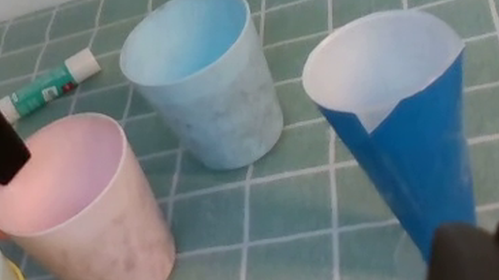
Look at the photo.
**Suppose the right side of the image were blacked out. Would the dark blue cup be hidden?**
yes

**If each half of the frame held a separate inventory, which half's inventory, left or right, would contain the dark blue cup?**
right

